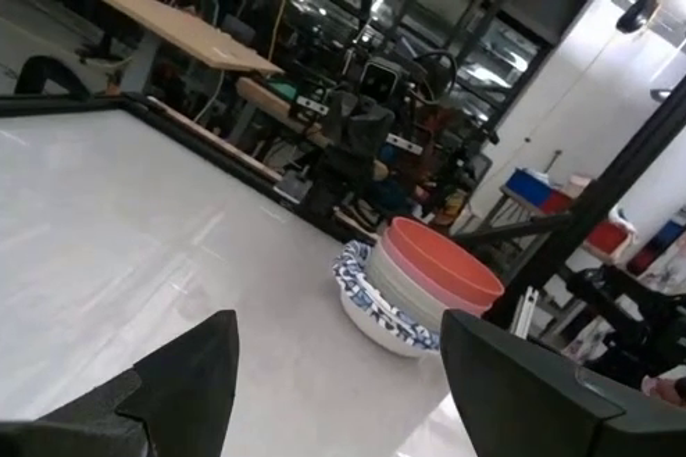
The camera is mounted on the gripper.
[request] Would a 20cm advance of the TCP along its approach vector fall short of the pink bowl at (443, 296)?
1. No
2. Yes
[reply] 2
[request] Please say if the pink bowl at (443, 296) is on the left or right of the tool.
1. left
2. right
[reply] 2
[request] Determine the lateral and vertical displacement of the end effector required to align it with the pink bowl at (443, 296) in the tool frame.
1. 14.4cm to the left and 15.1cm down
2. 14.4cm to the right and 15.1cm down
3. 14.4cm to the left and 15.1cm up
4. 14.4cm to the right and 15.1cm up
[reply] 2
